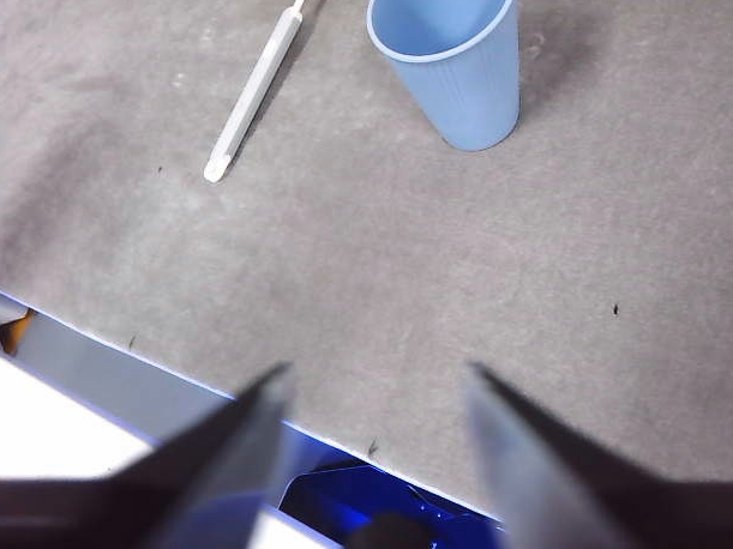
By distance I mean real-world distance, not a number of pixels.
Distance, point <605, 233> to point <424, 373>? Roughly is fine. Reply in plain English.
Estimated: 136mm.
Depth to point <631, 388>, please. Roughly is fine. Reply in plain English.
283mm, roughly.
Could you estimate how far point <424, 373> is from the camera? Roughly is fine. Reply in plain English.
329mm, roughly.
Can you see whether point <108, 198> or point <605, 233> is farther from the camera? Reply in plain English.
The more distant is point <108, 198>.
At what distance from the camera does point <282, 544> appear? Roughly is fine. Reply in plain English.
Approximately 325mm.
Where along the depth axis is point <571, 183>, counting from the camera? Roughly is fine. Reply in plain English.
It's roughly 335mm from the lens.
